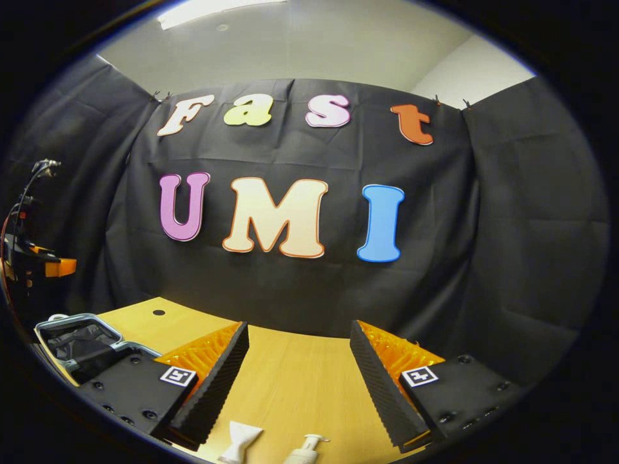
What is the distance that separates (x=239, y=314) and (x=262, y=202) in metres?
0.522

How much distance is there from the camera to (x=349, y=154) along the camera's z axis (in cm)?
79.1

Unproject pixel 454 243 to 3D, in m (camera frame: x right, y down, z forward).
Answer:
(0.639, 0.050, 0.744)

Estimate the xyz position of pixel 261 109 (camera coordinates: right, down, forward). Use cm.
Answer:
(-22.9, -69.3, 83.5)

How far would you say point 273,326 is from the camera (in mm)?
754

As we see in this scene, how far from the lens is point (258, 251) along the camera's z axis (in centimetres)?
74.9

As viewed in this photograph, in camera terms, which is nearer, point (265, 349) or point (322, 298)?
point (265, 349)

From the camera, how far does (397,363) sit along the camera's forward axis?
84 mm

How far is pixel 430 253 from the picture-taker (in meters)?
0.741

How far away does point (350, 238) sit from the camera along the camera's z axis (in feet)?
2.495

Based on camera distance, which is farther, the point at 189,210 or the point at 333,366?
the point at 189,210

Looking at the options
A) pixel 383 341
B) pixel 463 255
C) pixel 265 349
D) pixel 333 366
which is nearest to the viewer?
pixel 383 341

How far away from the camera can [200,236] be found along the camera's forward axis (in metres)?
0.750

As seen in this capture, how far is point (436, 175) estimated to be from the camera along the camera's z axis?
0.771 metres

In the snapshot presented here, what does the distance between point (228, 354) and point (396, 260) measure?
2.502 ft

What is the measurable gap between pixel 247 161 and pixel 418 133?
813 millimetres

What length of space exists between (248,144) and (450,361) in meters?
0.956

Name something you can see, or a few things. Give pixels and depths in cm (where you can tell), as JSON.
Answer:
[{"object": "pump bottle", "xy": [306, 449]}, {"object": "worktop", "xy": [302, 381], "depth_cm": 42.7}, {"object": "white tube", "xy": [240, 441]}, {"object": "suitcase", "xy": [76, 338]}]
